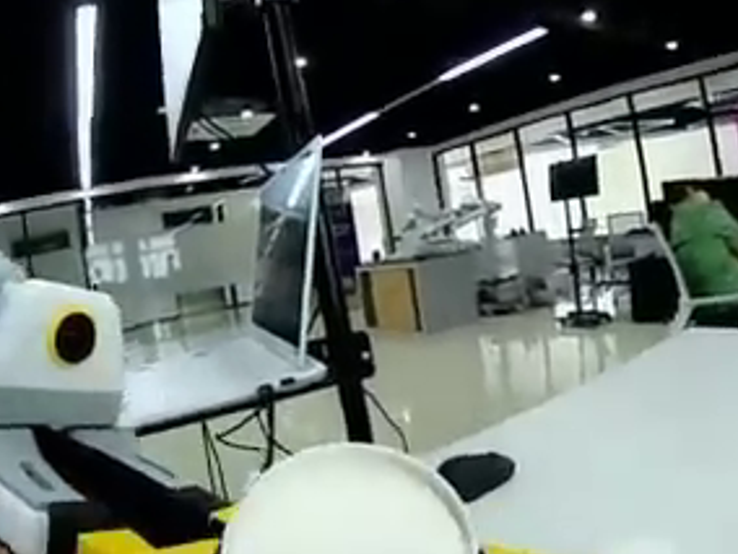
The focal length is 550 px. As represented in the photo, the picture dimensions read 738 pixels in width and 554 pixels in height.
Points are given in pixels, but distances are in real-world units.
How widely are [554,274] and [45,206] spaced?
545.4 centimetres

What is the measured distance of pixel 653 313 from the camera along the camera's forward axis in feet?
12.060

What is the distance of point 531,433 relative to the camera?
0.692 meters

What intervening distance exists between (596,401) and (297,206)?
0.511m

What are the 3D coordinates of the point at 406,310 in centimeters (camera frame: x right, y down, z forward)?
(35.0, 31.5, 507.2)

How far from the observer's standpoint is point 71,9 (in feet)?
8.433

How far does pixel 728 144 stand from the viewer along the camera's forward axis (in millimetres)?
4372

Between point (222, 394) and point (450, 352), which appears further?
point (450, 352)

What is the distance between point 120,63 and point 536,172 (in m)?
4.076

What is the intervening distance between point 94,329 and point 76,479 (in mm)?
69

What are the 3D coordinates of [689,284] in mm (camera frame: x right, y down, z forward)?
(1285, 27, 1922)

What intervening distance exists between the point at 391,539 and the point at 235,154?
5814mm

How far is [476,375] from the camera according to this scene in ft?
11.216

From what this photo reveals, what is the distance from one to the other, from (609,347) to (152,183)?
458.0 cm

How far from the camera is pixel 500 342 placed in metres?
4.233

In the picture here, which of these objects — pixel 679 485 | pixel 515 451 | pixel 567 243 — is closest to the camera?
pixel 679 485

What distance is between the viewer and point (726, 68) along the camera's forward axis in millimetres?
4259

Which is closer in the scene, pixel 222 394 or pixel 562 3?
pixel 222 394

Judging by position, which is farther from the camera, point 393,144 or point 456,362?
point 393,144

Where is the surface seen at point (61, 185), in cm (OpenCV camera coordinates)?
(-350.7, -105.7, 549.3)

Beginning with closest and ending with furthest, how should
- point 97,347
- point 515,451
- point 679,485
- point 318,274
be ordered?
point 97,347 → point 679,485 → point 515,451 → point 318,274

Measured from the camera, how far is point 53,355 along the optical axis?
20.4cm

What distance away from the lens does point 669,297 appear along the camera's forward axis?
3.534 meters
